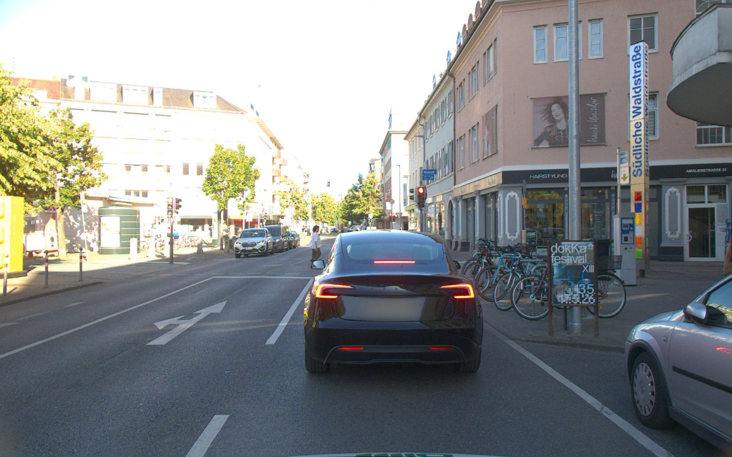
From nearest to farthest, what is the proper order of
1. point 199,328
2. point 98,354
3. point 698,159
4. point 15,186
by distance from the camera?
point 98,354 < point 199,328 < point 15,186 < point 698,159

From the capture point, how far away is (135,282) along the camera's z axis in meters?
18.8

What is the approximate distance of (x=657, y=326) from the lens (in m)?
4.82

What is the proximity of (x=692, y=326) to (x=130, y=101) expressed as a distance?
83907 millimetres

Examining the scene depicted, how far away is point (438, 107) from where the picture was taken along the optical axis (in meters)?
46.4

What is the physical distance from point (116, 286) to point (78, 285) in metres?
1.06

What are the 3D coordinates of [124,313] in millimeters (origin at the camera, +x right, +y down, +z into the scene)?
(-4612, 1578, 11481)

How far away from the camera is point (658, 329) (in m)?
4.78

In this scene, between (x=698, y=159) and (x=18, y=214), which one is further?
(x=698, y=159)

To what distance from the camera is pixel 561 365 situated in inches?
267

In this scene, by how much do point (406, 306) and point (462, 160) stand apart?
33.2 m

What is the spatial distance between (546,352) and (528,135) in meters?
21.0

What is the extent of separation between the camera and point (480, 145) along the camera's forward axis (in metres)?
32.2

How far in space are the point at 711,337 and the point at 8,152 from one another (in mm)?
20769

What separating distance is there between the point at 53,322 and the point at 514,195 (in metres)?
20.5

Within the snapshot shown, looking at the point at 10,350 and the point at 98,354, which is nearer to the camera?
the point at 98,354

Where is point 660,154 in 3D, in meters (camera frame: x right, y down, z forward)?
(11.90, -2.78, 25.42)

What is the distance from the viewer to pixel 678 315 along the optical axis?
15.1 feet

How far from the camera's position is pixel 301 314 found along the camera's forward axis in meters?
10.8

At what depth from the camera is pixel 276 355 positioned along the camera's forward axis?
292 inches

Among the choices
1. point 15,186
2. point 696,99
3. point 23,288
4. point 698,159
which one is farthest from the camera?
point 698,159

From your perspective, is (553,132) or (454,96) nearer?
(553,132)

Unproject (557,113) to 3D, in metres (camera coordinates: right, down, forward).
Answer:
(8.05, -4.62, 26.73)
